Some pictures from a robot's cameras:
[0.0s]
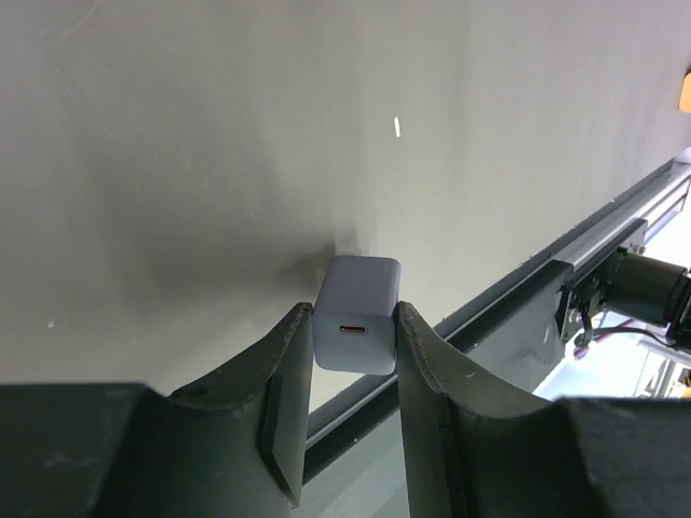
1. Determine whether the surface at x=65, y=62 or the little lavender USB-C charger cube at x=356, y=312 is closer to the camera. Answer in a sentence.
The surface at x=65, y=62 is closest.
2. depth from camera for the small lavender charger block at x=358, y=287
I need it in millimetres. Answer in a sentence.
It's roughly 146 millimetres from the lens.
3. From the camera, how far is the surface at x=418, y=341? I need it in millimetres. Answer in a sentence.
It's roughly 106 millimetres from the lens.
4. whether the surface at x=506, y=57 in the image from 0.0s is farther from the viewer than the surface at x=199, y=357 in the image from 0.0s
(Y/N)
Y
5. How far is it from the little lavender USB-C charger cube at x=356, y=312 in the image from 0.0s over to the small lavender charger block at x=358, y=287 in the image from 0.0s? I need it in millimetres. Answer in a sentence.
I'd say 13 millimetres.
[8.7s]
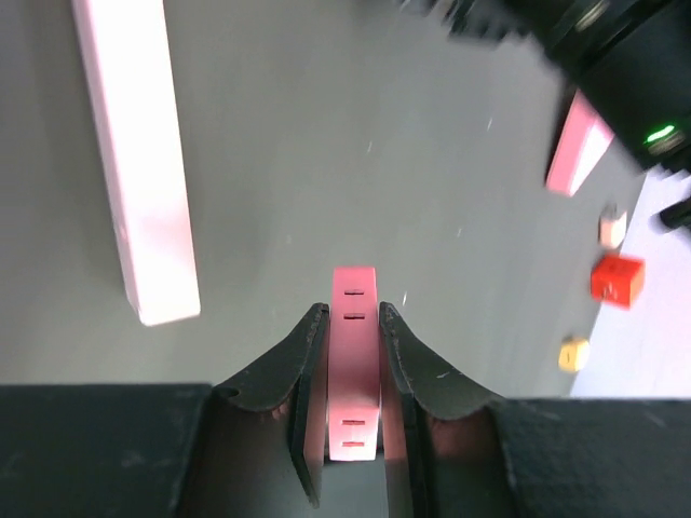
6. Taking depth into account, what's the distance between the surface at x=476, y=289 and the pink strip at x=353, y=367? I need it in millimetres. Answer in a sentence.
That's roughly 356 millimetres.
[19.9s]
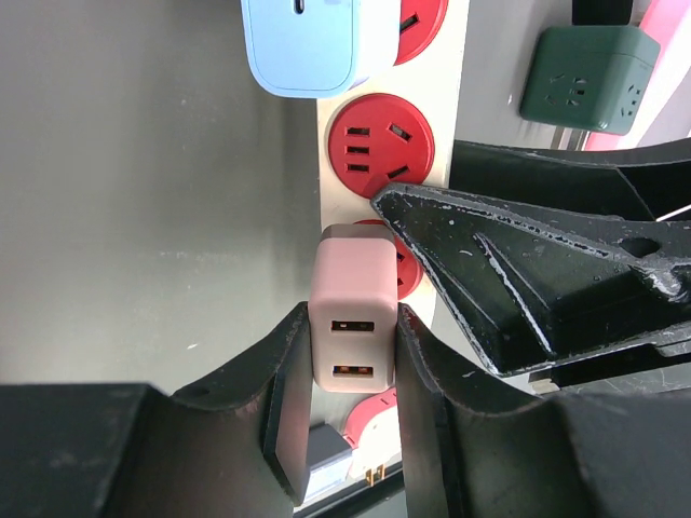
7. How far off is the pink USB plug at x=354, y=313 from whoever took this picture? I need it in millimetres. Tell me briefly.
Approximately 121 millimetres.
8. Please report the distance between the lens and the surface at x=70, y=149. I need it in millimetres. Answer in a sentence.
Its depth is about 126 millimetres.
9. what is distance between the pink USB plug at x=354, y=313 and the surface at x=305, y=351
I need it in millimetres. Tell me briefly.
Estimated: 18 millimetres.
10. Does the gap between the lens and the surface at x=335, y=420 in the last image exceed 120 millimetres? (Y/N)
Y
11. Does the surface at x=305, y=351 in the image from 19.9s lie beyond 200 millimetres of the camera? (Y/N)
N
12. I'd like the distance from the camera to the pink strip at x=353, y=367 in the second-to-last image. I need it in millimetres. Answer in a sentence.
The pink strip at x=353, y=367 in the second-to-last image sits about 132 millimetres away.
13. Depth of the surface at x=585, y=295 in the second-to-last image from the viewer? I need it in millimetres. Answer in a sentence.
That's 692 millimetres.
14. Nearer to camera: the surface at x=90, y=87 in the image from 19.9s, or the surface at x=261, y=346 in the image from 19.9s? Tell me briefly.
The surface at x=261, y=346 in the image from 19.9s, it seems.
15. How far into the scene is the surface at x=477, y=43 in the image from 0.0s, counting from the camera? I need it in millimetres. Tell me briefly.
Roughly 191 millimetres from the viewpoint.
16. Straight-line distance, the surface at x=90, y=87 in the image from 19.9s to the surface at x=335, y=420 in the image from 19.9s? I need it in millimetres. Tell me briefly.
Best guess: 227 millimetres.
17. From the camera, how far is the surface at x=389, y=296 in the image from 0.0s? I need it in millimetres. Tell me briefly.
Somewhere near 142 millimetres.
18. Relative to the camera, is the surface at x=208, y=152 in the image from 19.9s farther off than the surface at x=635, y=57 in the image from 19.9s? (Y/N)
N
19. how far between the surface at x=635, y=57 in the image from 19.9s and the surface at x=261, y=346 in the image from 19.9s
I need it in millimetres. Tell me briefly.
About 266 millimetres.
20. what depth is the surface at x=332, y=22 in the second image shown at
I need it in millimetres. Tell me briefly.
Depth: 264 millimetres.
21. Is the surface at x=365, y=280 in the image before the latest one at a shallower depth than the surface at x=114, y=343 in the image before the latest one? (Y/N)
Y
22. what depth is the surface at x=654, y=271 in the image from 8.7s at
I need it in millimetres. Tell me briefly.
Around 753 millimetres.
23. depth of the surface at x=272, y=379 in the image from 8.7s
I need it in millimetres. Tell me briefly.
Roughly 82 millimetres.
